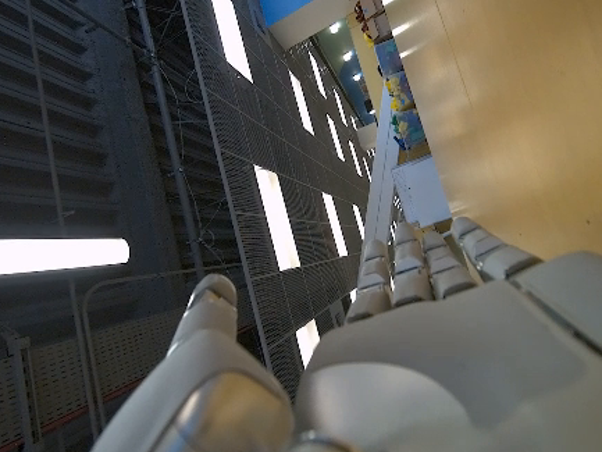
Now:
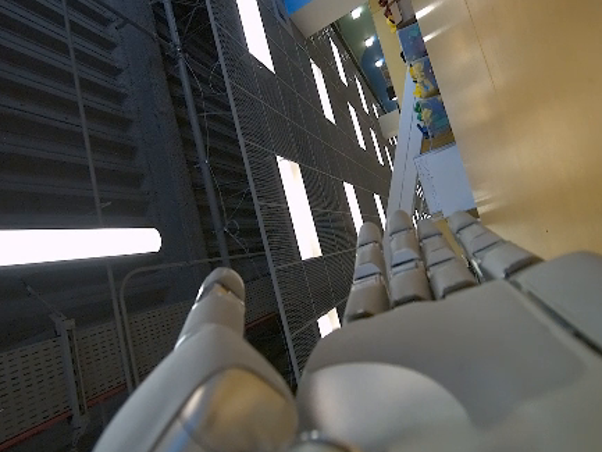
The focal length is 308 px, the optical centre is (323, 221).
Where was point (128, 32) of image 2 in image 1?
[99, 36]
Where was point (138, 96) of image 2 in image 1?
[108, 102]
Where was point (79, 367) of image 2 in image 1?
[34, 390]
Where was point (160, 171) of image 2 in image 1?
[131, 180]
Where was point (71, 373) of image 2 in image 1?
[24, 397]
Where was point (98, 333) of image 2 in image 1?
[56, 352]
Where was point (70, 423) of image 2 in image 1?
out of view
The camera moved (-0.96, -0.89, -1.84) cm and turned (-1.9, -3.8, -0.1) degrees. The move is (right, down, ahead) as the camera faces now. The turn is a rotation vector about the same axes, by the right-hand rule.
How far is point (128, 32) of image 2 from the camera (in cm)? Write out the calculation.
Same point in image 1: (99, 36)
Lens distortion: small, but non-square pixels can throw off triangulation
Depth ≈ 304.3 cm
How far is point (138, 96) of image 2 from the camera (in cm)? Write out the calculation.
Same point in image 1: (108, 102)
Lens distortion: small, but non-square pixels can throw off triangulation
Depth ≈ 294.4 cm
